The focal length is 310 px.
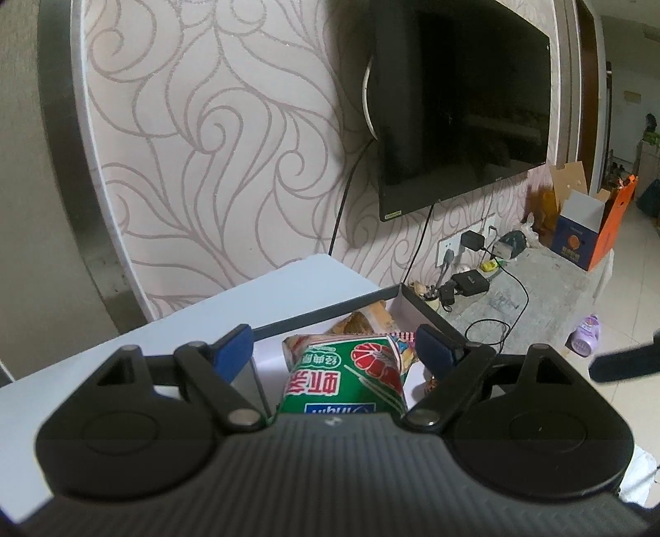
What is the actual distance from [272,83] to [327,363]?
0.452 metres

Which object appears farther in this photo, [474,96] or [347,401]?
[474,96]

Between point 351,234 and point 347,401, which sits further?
point 351,234

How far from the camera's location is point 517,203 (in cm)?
111.7

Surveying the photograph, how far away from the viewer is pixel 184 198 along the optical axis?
43.8cm

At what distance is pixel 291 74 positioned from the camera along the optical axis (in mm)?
452

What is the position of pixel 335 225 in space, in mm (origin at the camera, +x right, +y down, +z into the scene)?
(2, -61, 628)

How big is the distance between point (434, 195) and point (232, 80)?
46.9cm

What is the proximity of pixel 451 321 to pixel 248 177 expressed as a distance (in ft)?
2.198

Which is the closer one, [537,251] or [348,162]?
[348,162]

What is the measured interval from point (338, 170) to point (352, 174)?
0.050 metres

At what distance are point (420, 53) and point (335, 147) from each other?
25.3 cm

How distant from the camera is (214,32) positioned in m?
0.350

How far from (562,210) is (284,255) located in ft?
3.748

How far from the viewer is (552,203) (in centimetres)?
116.8

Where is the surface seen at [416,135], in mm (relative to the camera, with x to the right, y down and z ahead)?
(159, -230, 545)

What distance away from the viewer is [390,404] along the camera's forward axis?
0.140 m

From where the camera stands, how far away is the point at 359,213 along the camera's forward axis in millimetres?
652

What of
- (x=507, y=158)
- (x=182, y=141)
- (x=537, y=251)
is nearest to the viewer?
(x=182, y=141)

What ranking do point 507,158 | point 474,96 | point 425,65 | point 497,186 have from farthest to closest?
point 497,186 > point 507,158 > point 474,96 > point 425,65

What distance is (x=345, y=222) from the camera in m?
0.639

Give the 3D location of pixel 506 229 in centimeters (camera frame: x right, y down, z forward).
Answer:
(71.8, -10.4, 113.0)

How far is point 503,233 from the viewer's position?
1.124m
